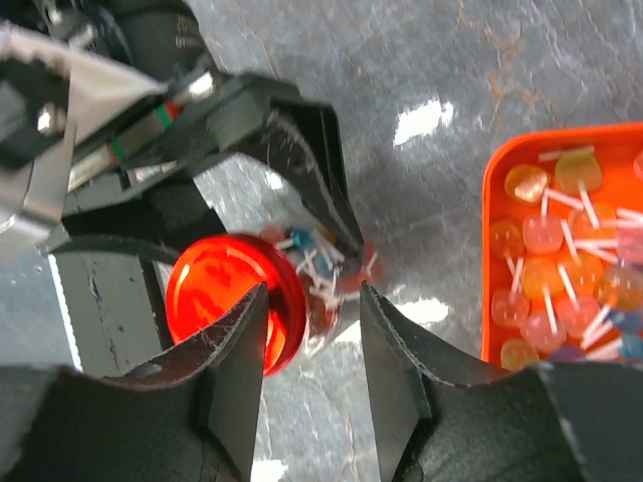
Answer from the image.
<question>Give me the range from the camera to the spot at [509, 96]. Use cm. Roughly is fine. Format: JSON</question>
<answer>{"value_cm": 23}</answer>
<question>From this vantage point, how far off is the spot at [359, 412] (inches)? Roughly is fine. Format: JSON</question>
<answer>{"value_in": 11}</answer>
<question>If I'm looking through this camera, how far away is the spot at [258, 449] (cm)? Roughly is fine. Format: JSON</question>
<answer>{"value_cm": 32}</answer>
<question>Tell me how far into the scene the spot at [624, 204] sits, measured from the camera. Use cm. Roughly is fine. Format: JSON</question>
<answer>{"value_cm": 20}</answer>
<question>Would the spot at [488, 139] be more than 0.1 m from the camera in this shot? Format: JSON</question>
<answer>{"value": true}</answer>
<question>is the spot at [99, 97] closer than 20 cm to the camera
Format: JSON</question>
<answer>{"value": true}</answer>
